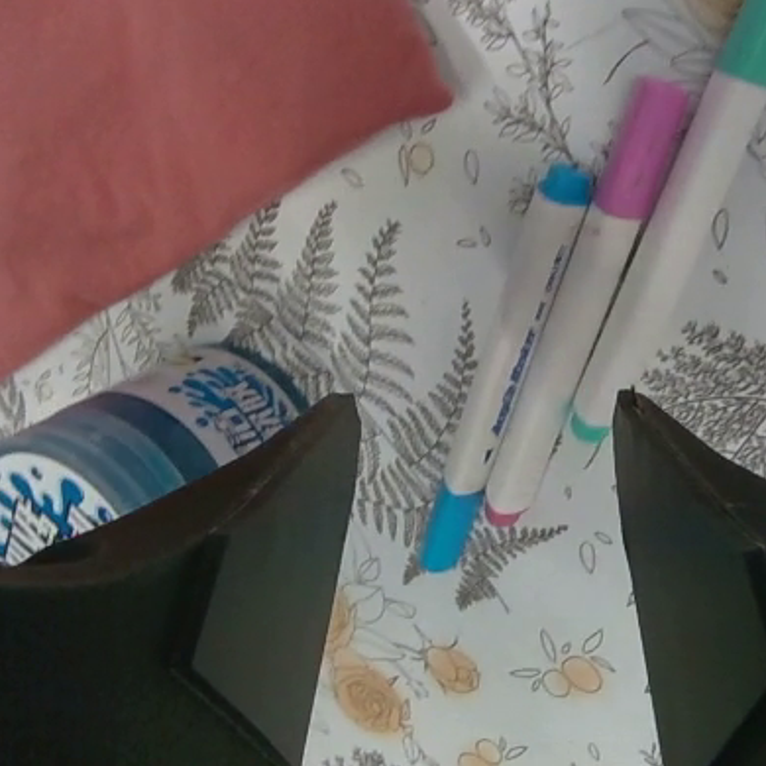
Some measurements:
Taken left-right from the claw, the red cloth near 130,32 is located 9.1 cm left.
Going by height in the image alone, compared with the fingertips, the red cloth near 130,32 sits higher.
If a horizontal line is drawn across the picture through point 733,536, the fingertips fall above it.
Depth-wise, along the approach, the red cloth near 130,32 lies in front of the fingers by 9.7 cm.
